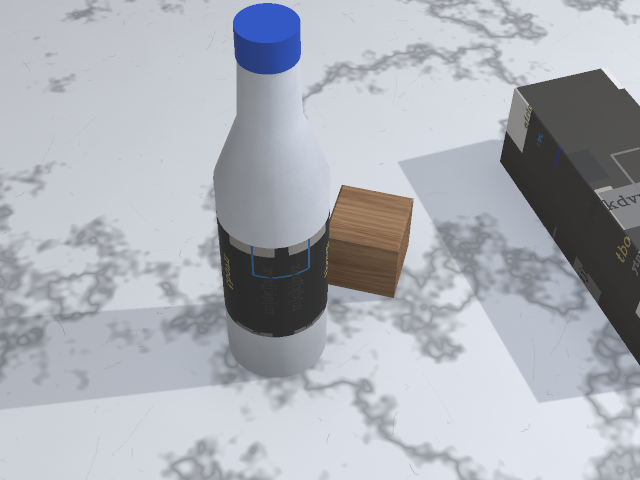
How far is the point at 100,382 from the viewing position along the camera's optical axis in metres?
0.59

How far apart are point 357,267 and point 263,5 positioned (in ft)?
0.70

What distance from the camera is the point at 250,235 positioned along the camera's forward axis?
50.1cm

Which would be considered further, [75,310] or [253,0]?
[253,0]

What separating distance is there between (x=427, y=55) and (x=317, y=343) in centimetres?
31.3

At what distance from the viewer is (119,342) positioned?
606 millimetres

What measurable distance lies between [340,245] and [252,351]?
8.6 centimetres

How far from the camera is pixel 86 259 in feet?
2.14

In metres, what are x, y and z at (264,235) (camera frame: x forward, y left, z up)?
(0.498, 0.028, 0.002)

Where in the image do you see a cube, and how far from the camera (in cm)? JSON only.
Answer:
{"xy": [368, 240], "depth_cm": 60.2}

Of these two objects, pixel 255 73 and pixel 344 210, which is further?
pixel 344 210

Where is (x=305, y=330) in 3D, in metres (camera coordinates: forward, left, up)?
(0.565, 0.008, -0.051)

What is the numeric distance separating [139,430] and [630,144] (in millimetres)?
349

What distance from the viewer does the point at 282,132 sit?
0.47 m

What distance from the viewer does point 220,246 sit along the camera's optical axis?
1.754 feet

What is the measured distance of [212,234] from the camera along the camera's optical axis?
667 mm

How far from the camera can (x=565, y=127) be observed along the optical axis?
640 millimetres

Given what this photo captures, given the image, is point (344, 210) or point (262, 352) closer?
point (262, 352)
